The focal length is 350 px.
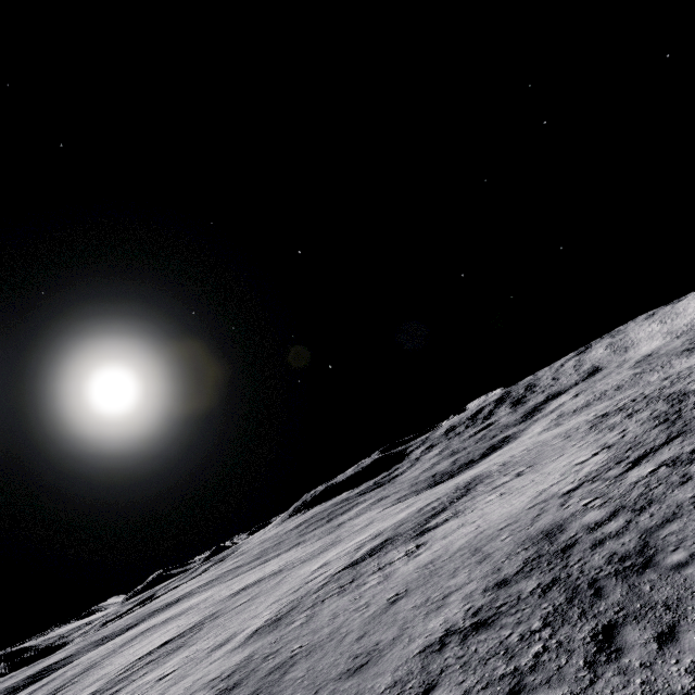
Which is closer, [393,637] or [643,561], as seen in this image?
[643,561]

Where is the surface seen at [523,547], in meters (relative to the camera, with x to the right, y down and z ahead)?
(6.17, 7.00, 12.15)

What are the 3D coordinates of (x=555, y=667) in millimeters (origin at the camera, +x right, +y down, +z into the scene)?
(4030, 6198, 6734)

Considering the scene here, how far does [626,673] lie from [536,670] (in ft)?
5.37

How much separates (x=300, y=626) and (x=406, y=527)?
11718mm

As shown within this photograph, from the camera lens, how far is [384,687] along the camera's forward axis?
874 cm

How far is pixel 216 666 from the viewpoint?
17.1 m

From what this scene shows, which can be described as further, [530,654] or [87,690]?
[87,690]

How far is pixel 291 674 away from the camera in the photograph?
470 inches

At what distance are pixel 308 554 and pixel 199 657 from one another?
19.6m

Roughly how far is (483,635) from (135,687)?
24811 mm

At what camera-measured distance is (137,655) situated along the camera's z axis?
104 ft

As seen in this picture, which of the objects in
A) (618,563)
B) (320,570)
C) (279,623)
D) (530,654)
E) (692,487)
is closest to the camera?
(530,654)

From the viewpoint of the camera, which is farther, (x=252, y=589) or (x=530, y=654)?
(x=252, y=589)

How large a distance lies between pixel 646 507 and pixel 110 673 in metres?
42.1

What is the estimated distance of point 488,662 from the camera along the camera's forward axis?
7.74m

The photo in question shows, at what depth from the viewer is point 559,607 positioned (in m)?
8.23

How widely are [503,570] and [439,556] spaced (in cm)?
499

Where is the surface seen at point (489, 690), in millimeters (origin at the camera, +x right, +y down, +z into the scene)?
(2867, 6932, 7031)

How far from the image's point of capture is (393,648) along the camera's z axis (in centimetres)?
1020

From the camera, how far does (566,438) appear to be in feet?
94.8

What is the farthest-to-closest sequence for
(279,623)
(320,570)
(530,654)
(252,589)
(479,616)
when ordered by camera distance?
1. (252,589)
2. (320,570)
3. (279,623)
4. (479,616)
5. (530,654)

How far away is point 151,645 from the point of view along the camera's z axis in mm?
32719
